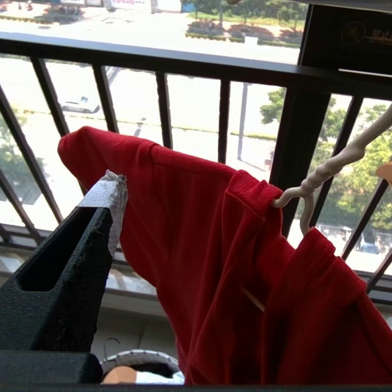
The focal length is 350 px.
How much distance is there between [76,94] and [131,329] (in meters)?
0.942

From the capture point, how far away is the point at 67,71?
760mm

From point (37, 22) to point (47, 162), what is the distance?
0.410 m

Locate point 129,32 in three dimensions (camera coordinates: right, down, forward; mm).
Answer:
(-119, -298, 659)

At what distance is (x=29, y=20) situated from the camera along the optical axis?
69.5 centimetres

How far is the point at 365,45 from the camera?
1.809ft

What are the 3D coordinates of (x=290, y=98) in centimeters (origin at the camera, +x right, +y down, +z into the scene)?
(18.5, -19.1, 67.5)

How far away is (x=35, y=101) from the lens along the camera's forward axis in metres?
0.848

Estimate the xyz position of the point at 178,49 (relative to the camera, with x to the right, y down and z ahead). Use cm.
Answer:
(-2.9, -26.8, 65.2)

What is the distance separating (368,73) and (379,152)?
217 mm

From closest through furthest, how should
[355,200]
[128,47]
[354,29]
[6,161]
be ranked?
[354,29]
[128,47]
[355,200]
[6,161]

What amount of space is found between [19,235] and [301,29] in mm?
1201

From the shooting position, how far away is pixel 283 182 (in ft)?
2.734

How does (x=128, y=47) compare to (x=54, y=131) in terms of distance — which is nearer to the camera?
(x=128, y=47)

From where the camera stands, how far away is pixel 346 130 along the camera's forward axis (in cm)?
68.8

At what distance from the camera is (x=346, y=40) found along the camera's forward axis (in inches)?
21.78

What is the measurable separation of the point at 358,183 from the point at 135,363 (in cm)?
77.4

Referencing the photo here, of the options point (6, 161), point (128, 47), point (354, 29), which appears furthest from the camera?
point (6, 161)

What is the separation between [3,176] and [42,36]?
1.782 feet

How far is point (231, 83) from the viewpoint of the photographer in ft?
2.275

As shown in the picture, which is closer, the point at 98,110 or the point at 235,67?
the point at 235,67

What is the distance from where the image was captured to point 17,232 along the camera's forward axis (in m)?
1.352

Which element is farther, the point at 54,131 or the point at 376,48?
the point at 54,131
